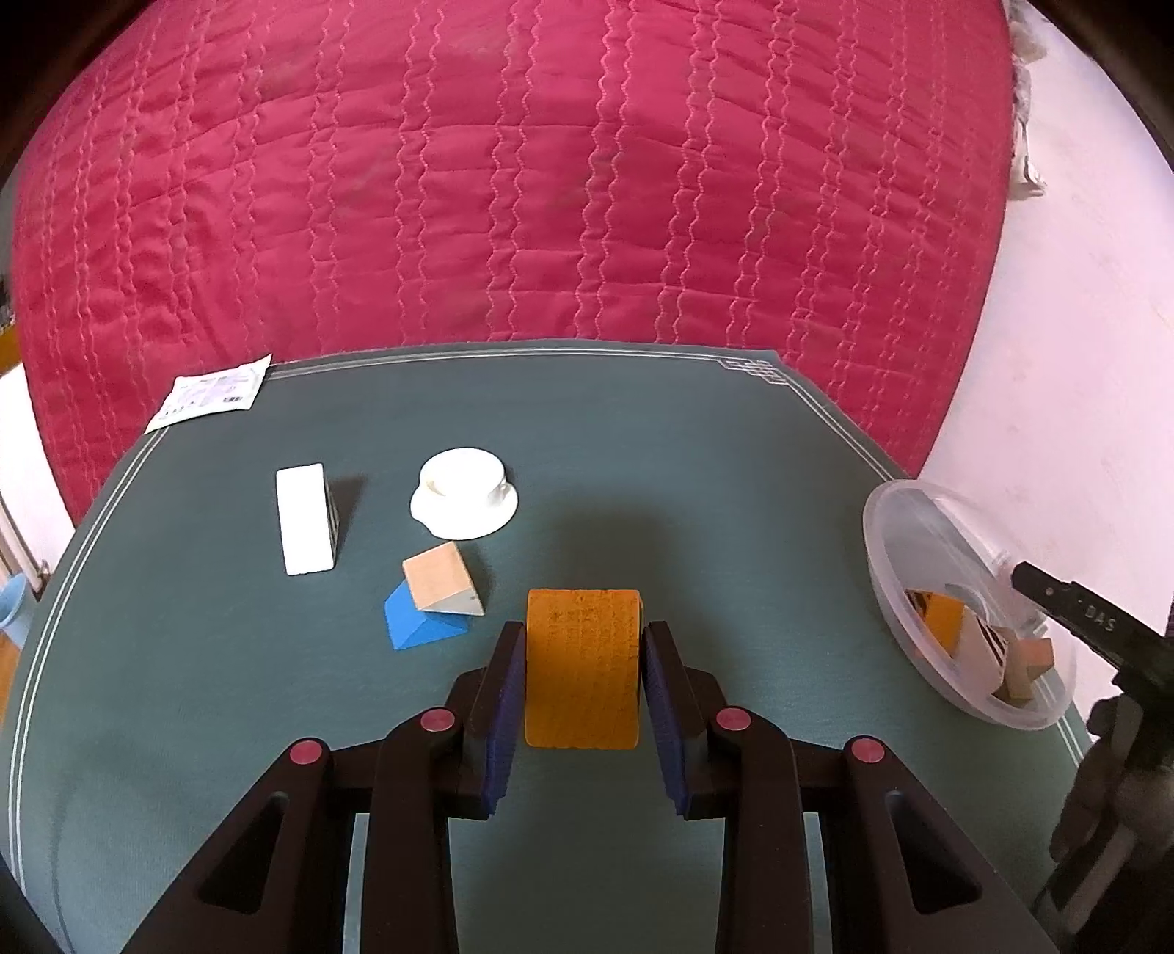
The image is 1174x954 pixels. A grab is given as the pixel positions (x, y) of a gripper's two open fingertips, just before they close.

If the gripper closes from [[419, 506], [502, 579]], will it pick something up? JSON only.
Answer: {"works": false, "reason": "slips"}

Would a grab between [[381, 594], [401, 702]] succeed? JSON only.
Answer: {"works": false, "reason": "slips"}

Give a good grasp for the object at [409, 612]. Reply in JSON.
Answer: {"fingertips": [[398, 558], [494, 648]]}

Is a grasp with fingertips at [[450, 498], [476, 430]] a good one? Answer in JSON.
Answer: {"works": false, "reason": "finger_hits_object"}

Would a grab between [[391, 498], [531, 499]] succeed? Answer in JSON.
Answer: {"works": true}

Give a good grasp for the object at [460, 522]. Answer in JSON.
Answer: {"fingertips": [[398, 506], [522, 493]]}

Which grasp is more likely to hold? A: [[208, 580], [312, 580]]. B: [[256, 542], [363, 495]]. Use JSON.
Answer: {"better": "B", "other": "misses"}

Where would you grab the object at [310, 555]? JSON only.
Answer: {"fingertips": [[271, 536], [350, 525]]}

